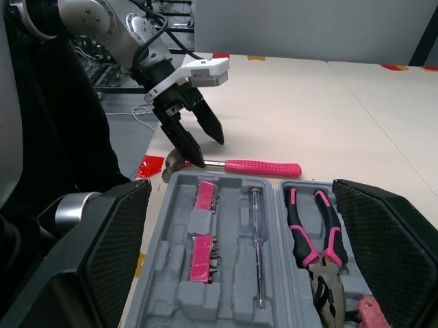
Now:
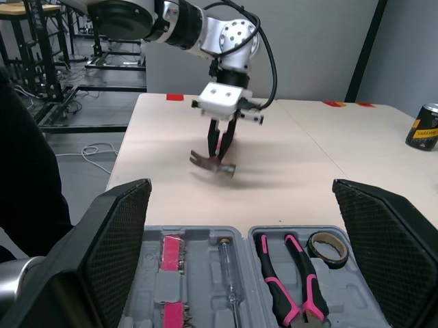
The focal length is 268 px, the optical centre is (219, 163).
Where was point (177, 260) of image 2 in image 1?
[210, 201]
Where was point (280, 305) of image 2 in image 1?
[301, 248]
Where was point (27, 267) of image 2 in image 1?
[88, 199]
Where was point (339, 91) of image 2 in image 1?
[403, 55]
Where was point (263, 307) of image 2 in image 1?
[284, 248]
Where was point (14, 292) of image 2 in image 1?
[79, 217]
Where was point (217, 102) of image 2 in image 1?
moved
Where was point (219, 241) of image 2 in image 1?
[250, 190]
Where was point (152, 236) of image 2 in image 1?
[190, 180]
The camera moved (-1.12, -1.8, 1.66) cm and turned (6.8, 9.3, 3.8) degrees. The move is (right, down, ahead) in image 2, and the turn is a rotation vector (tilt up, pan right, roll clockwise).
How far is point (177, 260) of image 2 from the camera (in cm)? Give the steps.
In image 1: (210, 201)
Lens distortion: small
Without the rotation = (210, 201) rotated by (-6.8, -9.3, -3.8) degrees = (169, 237)
Parallax in y = 237 - 260 = -23 px
Pixels from centre = 237 - 163 = 74 px
Depth = (focal length * move down - pixels from centre * move ahead) / parallax = (268 * (-1.8) - 74 * 1.66) / (-23) = (-482.4 - 122.84) / (-23) = -605.24 / (-23) = 26.3 cm
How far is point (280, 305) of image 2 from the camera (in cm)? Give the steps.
In image 1: (301, 248)
Lens distortion: small
Without the rotation = (301, 248) rotated by (-6.8, -9.3, -3.8) degrees = (264, 276)
Parallax in y = 276 - 305 = -29 px
Pixels from centre = 276 - 163 = 113 px
Depth = (focal length * move down - pixels from centre * move ahead) / parallax = (268 * (-1.8) - 113 * 1.66) / (-29) = (-482.4 - 187.58) / (-29) = -669.98 / (-29) = 23.1 cm
